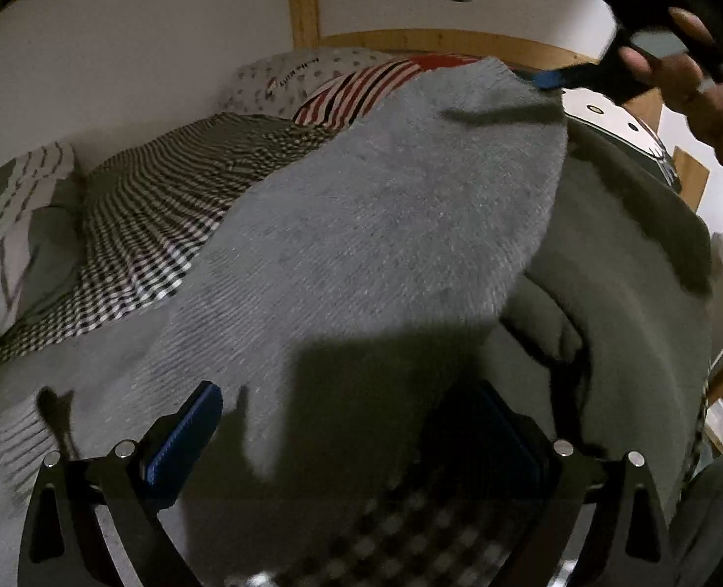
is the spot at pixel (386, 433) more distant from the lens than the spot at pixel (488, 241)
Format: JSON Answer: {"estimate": false}
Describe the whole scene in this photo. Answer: A grey ribbed cloth is being held up by one corner over a bed with black-and-white checked bedding. Patterned and striped cushions or fabrics lie near a wooden headboard, and part of a hand holding a dark tool with a blue tip shows at the upper right. Dark gripper jaws with blue pads are visible at the bottom.
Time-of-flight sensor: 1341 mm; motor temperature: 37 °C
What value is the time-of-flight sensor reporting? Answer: The time-of-flight sensor is reporting 1341 mm.
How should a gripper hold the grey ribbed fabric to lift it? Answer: Pinch an edge and lift gently.
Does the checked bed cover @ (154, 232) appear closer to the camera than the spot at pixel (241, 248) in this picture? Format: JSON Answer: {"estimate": false}
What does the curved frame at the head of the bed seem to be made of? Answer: It seems to be made of light-coloured wood.
